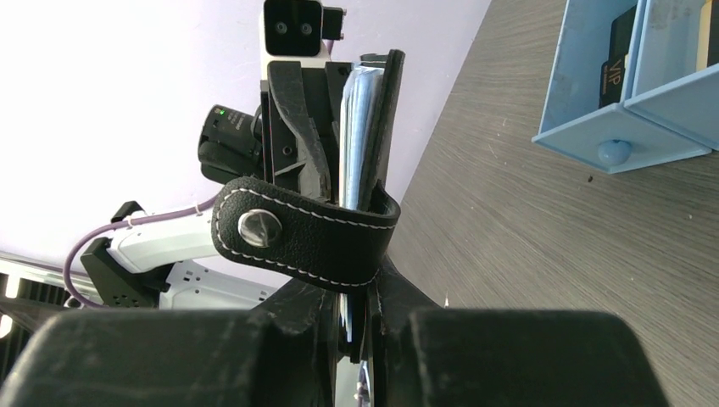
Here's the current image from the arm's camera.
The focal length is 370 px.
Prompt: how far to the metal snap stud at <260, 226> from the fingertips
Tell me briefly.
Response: The fingertips are 7.0 cm from the metal snap stud at <260, 226>.

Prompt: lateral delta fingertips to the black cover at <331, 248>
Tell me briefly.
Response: 0.4 cm to the left.

